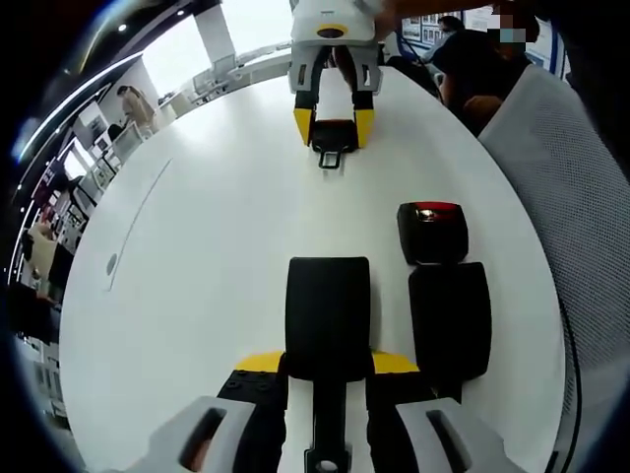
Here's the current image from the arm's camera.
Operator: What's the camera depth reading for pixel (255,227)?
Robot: 0.191 metres.
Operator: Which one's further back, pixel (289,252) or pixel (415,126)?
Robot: Pixel (415,126).
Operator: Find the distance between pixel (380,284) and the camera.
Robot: 0.150 metres.
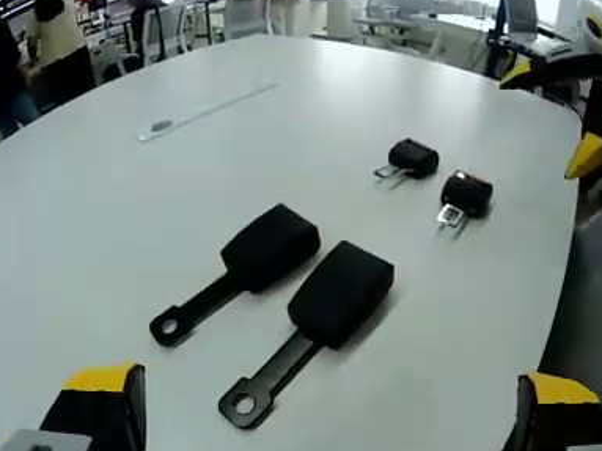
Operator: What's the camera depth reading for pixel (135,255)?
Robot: 0.295 metres.
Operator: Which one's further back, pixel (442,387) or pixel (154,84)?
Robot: Pixel (154,84).
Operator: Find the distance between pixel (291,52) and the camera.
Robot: 0.785 metres.
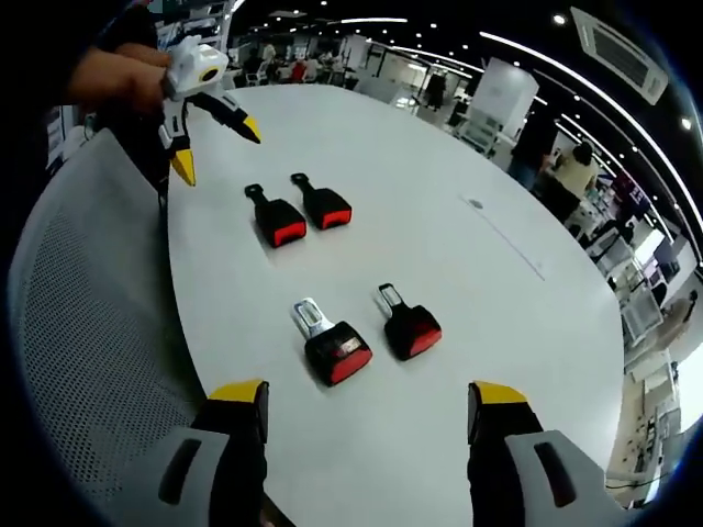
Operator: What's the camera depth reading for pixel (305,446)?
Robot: 0.161 metres.
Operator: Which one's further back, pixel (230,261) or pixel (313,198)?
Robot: Pixel (313,198).
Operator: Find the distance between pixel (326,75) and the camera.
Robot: 3.731 metres.
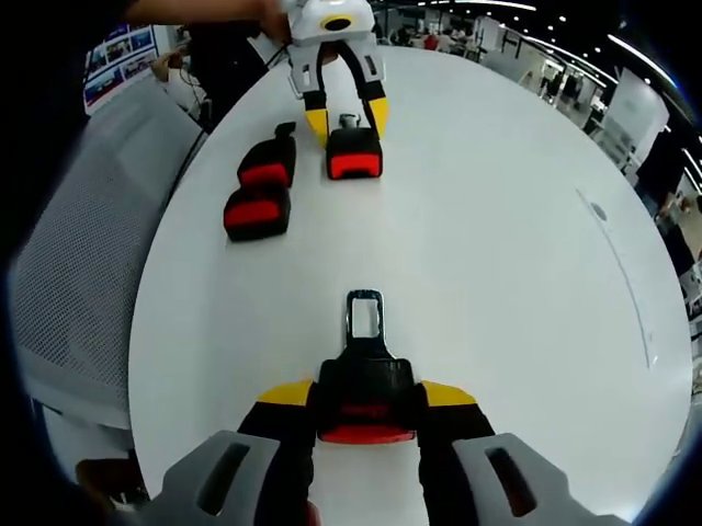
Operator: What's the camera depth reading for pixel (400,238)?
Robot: 0.179 metres.
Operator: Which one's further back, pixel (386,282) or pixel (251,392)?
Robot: Pixel (386,282).
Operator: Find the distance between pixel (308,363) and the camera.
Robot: 0.136 metres.
